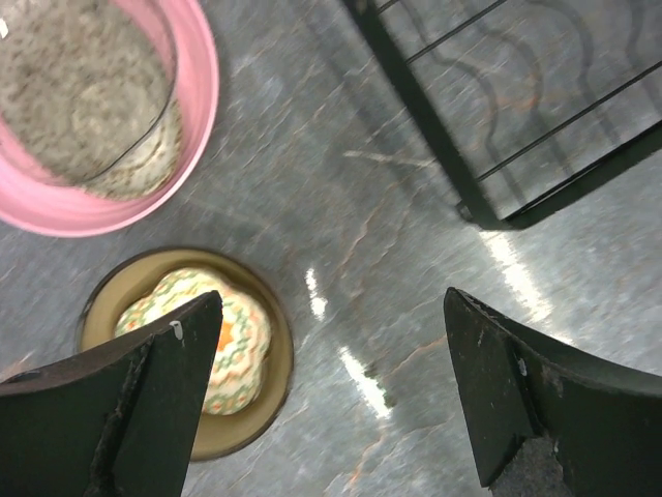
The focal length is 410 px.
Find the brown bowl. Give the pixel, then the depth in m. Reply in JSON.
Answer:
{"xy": [277, 358], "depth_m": 0.244}

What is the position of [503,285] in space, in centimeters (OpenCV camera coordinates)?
(12.1, 2.5, 29.4)

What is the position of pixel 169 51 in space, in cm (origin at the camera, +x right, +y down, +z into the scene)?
(-11.5, -13.6, 27.6)

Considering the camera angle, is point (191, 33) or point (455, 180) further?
point (191, 33)

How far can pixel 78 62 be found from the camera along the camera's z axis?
10.90 inches

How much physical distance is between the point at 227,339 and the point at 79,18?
0.24 m

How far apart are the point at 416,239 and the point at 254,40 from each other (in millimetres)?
182

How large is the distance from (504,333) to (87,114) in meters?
0.30

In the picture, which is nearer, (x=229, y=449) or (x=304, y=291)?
(x=229, y=449)

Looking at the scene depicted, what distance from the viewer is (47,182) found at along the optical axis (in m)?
0.28

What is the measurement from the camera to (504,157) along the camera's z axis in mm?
287

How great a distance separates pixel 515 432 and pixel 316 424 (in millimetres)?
239

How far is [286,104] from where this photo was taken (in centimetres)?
28.8

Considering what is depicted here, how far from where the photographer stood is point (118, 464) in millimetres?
80

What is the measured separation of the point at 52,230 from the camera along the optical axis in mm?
268

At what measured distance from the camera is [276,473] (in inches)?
12.09

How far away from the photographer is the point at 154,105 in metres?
0.28

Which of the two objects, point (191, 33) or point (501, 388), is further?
point (191, 33)
